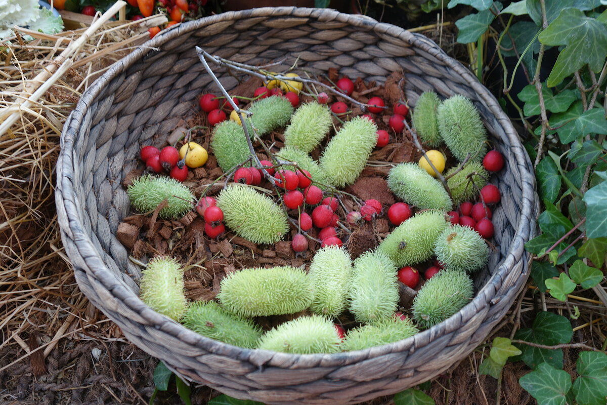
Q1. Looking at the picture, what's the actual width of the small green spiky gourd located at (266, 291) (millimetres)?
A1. About 33 mm.

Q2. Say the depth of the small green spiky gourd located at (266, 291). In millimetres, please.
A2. About 493 mm.

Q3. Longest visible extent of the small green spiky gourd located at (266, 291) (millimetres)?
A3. About 66 mm.

